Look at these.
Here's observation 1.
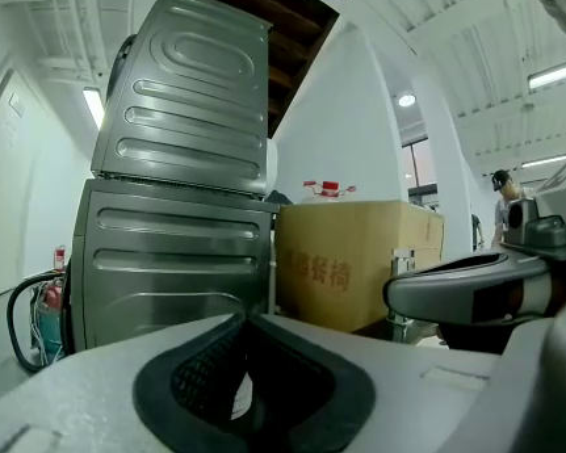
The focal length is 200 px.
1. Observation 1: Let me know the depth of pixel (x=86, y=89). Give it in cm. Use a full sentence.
The depth of pixel (x=86, y=89) is 116.5 cm.
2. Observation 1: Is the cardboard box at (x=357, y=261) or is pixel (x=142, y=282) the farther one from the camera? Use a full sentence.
Comparing pixel (x=142, y=282) and the cardboard box at (x=357, y=261), the more distant object is the cardboard box at (x=357, y=261).
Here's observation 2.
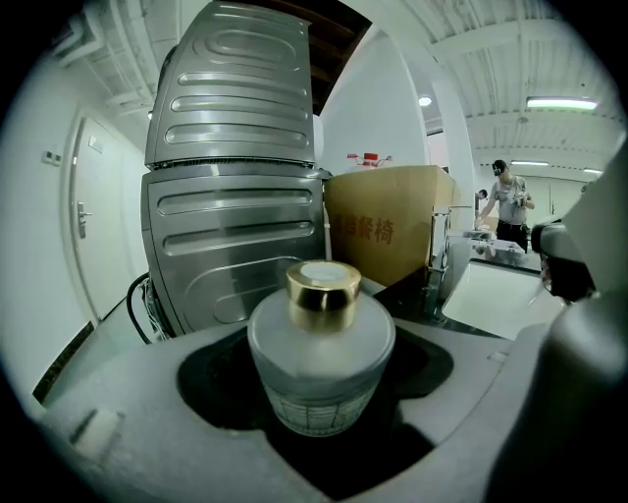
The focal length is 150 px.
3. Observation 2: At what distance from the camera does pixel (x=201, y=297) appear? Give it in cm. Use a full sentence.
Pixel (x=201, y=297) is at a depth of 31.5 cm.
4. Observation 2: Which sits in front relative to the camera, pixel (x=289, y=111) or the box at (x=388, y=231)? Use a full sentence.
Of pixel (x=289, y=111) and the box at (x=388, y=231), the one in front from the camera's view is pixel (x=289, y=111).
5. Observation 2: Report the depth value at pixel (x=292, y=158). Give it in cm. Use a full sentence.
Measured from the camera, pixel (x=292, y=158) is 38.3 cm away.
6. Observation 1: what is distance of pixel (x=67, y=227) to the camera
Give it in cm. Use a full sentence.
The distance between the lens and pixel (x=67, y=227) is 195.7 cm.
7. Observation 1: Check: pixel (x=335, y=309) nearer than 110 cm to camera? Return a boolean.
true
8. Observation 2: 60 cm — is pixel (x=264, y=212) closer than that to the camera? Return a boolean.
true
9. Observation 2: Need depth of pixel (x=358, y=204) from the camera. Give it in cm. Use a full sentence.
The camera sees pixel (x=358, y=204) at a depth of 59.1 cm.
